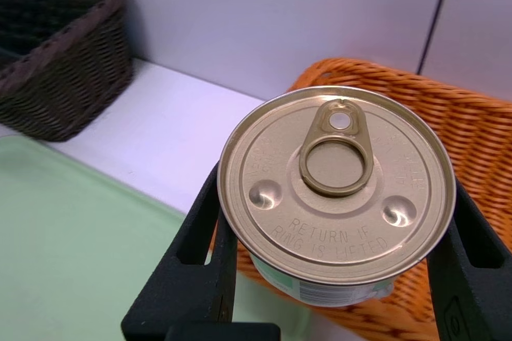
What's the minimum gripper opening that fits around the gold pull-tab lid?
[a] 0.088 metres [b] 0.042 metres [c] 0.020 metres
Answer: c
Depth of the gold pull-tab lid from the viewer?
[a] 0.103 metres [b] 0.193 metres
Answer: a
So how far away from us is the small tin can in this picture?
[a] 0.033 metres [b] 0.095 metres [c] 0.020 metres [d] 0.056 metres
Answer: b
